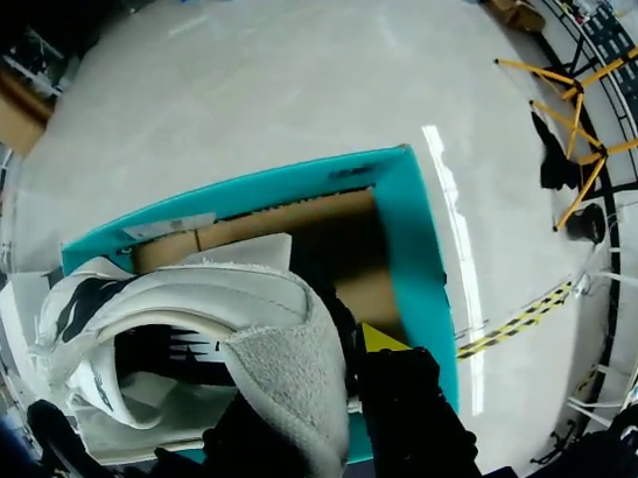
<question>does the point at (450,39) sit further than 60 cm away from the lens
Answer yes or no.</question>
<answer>Yes.</answer>
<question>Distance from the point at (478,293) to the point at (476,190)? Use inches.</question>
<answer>21.6 in.</answer>
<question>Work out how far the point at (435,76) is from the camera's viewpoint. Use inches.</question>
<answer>43.8 in.</answer>
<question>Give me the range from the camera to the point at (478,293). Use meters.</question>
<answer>1.079 m.</answer>
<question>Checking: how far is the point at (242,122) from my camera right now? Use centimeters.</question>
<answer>112.0 cm.</answer>
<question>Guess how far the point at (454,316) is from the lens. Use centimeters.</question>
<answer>108.1 cm.</answer>
